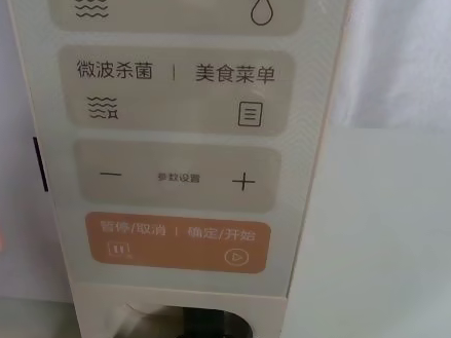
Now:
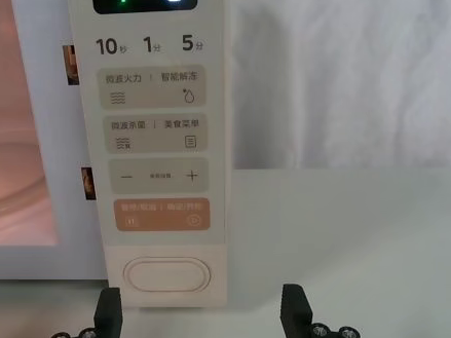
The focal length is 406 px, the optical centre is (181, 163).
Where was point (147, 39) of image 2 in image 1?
out of view
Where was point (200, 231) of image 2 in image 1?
[247, 274]
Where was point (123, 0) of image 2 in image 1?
out of view
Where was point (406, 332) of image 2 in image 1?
out of view
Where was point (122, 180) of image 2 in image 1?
[102, 179]
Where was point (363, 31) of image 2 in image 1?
out of view
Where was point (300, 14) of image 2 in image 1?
out of view
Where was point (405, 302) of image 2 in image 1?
out of view
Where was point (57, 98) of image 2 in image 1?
out of view
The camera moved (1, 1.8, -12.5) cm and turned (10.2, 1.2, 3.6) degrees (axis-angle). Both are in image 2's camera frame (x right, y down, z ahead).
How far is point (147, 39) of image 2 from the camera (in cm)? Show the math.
Match in image 1: out of view, so can't triangulate
Depth ≈ 21.0 cm
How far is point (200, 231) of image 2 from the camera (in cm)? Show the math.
Match in image 1: (247, 274)
Lens distortion: small
Without the rotation = (247, 274) rotated by (-10.2, -1.2, -3.6) degrees = (252, 351)
Parallax in y = 351 − 231 = 120 px
Pixels from centre = 351 − 163 = 188 px
Depth = (focal length × move down − pixels from centre × move ahead) / parallax = (406 × 1.8 − 188 × (-12.5)) / 120 = (730.8 − (-2350)) / 120 = 3080.8 / 120 = 25.7 cm
